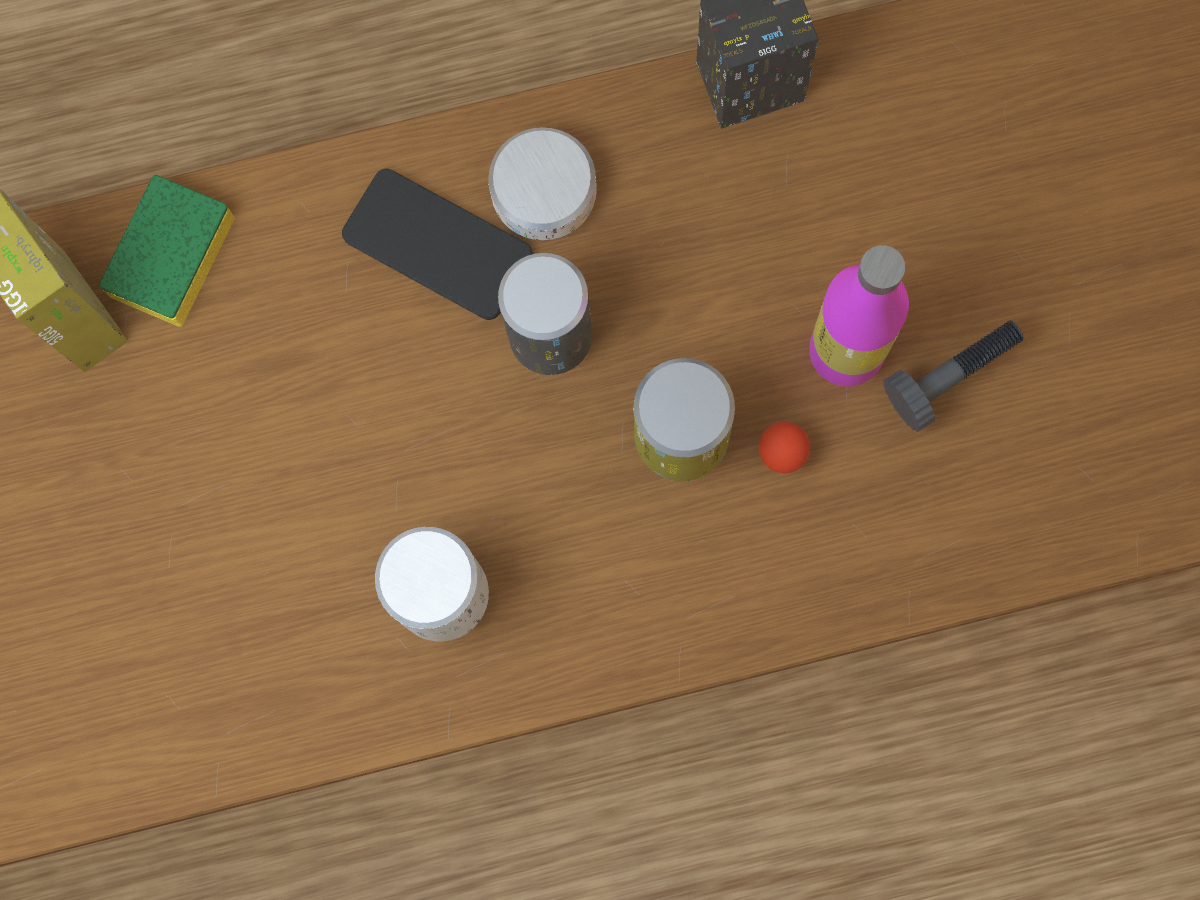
distance camera to the sponge seen at (167,250)	1.50 metres.
the box seen at (754,56) distance from lens	1.42 metres.
the can seen at (546,313) distance to camera	1.39 metres.
nearer of the spot at (828,314) and the spot at (5,877)	The spot at (828,314).
dist the box seen at (754,56) to the sponge seen at (167,250)	0.48 metres.
the phone seen at (433,242) z-depth	1.52 metres.
true distance the phone seen at (433,242) to the can seen at (546,313)	0.17 metres.
